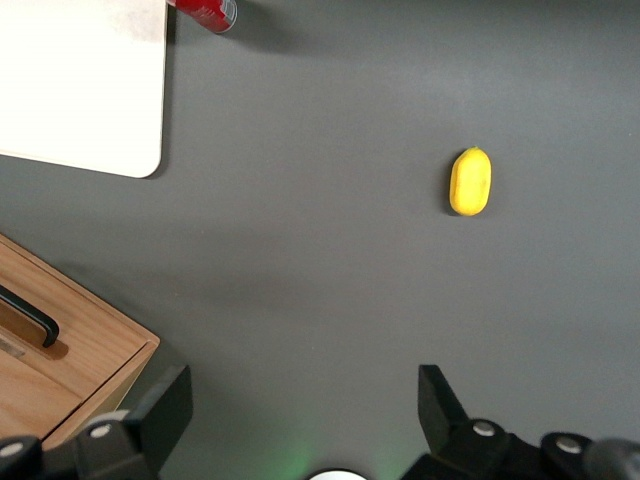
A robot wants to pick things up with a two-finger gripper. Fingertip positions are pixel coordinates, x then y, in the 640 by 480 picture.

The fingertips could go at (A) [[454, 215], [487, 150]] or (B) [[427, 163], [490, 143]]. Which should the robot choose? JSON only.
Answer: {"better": "A", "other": "slips"}

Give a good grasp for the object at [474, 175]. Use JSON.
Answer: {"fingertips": [[434, 190], [497, 171]]}

